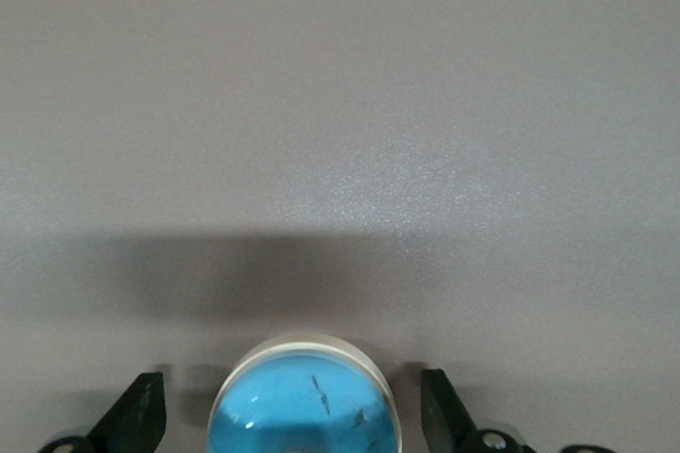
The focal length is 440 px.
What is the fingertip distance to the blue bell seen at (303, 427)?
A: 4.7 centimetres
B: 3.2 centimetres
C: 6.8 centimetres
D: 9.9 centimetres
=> A
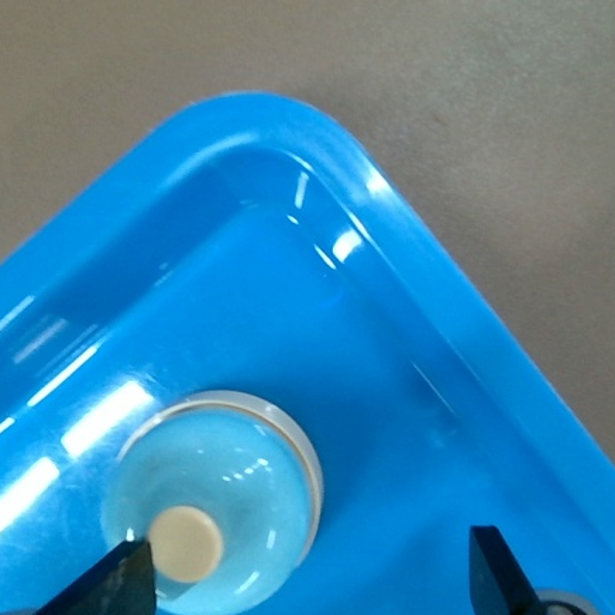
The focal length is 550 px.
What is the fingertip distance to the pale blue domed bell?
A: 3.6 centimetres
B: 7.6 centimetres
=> A
